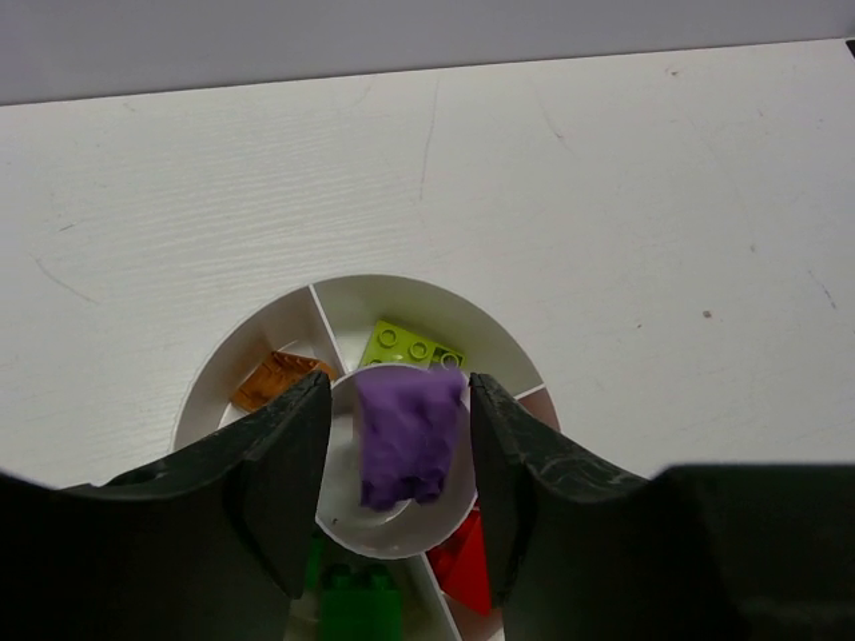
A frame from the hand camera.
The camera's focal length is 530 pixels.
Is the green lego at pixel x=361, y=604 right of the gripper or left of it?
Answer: left
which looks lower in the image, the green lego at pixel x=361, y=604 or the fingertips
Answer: the green lego at pixel x=361, y=604
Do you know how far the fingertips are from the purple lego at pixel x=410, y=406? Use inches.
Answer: approximately 0.3 in
